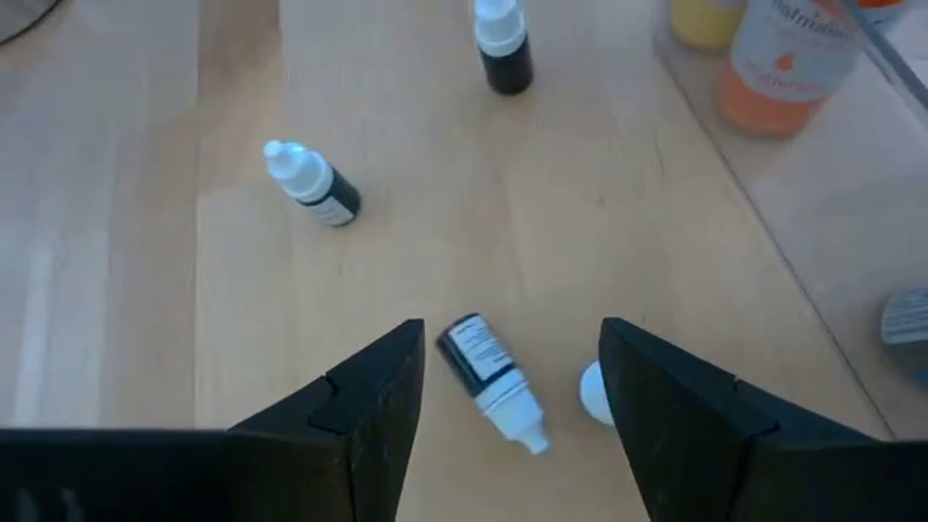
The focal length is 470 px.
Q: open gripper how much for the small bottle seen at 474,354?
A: Roughly 0.7 inches.
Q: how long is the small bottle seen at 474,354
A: Looks like 1.9 inches.
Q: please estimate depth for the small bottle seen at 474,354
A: Somewhere near 5.9 inches.
